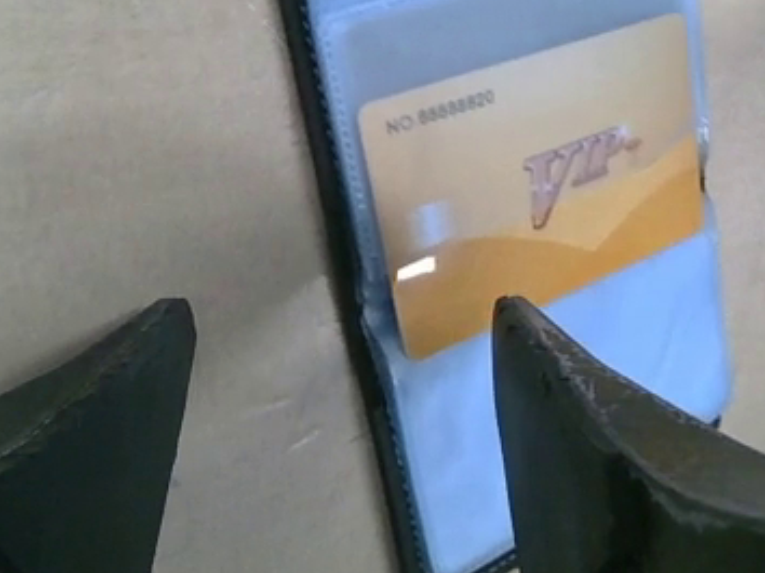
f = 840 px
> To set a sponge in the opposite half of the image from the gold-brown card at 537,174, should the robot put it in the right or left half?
left
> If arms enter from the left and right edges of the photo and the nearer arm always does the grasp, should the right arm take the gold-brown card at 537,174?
yes
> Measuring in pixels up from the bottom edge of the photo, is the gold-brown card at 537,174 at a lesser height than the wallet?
yes
